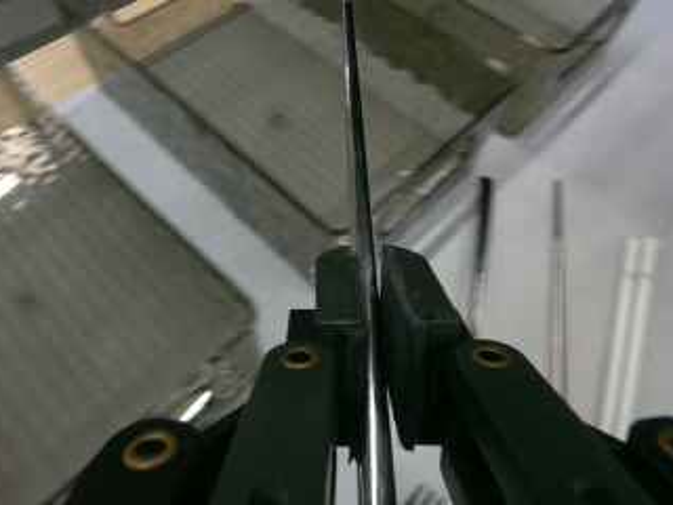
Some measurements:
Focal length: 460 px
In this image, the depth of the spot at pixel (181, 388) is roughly 17.3 cm.
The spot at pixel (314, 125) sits 33.7 cm from the camera.
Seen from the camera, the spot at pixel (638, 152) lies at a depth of 34.1 cm.
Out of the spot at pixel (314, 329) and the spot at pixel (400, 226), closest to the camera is the spot at pixel (314, 329).
